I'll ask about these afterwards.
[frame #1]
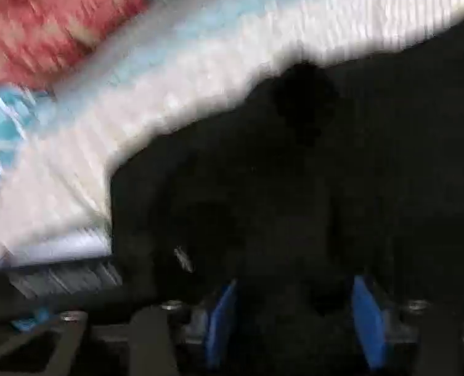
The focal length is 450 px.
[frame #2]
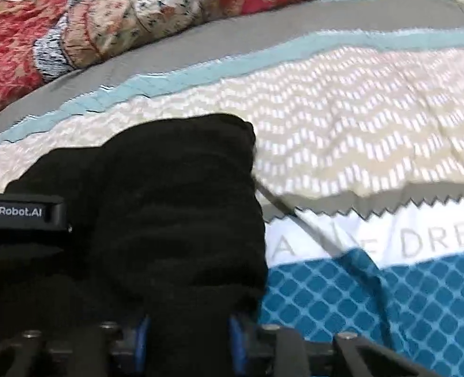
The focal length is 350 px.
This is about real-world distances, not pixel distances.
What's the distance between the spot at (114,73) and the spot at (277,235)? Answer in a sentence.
As the crow flies, the spot at (114,73) to the spot at (277,235) is 51 cm.
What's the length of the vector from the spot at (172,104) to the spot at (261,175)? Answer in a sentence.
The 3D distance between the spot at (172,104) and the spot at (261,175) comes to 22 cm.
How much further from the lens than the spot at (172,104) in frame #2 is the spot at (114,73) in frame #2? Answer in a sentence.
The depth gap between the spot at (172,104) in frame #2 and the farther spot at (114,73) in frame #2 is 16 cm.
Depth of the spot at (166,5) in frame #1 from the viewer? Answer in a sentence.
In camera coordinates, the spot at (166,5) in frame #1 has a depth of 72 cm.
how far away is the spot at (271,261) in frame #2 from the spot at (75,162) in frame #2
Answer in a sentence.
The 3D distance between the spot at (75,162) in frame #2 and the spot at (271,261) in frame #2 comes to 16 cm.
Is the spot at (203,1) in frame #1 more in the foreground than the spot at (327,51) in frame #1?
Nope.
